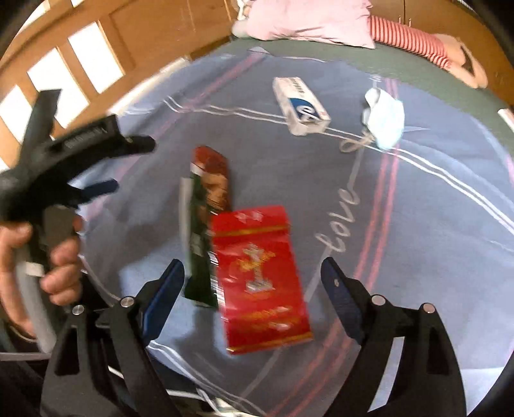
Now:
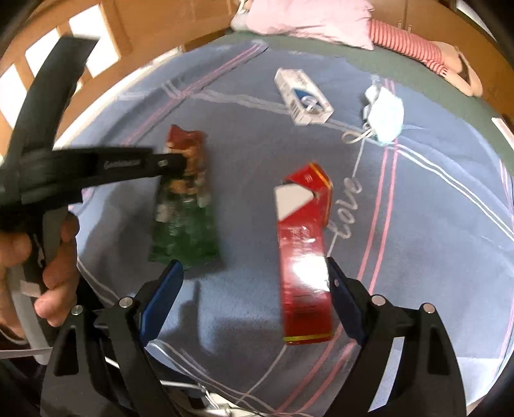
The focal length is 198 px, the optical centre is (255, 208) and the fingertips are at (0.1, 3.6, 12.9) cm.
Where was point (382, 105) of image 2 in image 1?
[381, 109]
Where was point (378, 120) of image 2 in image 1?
[376, 126]
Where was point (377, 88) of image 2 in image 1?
[377, 90]
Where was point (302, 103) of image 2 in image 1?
[299, 113]
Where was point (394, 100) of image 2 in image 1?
[394, 103]
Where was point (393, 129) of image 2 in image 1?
[393, 134]
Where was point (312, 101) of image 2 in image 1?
[308, 111]
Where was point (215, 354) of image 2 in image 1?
[215, 359]
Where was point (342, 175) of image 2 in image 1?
[338, 187]
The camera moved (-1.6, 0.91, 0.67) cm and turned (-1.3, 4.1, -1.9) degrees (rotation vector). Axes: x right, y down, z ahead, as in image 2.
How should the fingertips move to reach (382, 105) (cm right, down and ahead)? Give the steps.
Match in image 1: (381, 109)
Lens distortion: too large to triangulate
Estimated depth: about 17.3 cm
Right of the camera: about 14.8 cm
Down from the camera: about -12.1 cm
From the fingertips = (right, down, depth) - fingertips = (14.8, -12.1, 17.3) - (0.1, 3.6, 12.9) = (14.7, -15.7, 4.4) cm
Between the fingers? no
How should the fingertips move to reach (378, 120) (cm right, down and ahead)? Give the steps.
Match in image 1: (376, 126)
Lens distortion: too large to triangulate
Estimated depth: about 18.9 cm
Right of the camera: about 14.9 cm
Down from the camera: about -10.7 cm
From the fingertips = (right, down, depth) - fingertips = (14.9, -10.7, 18.9) - (0.1, 3.6, 12.9) = (14.8, -14.3, 6.0) cm
Between the fingers? no
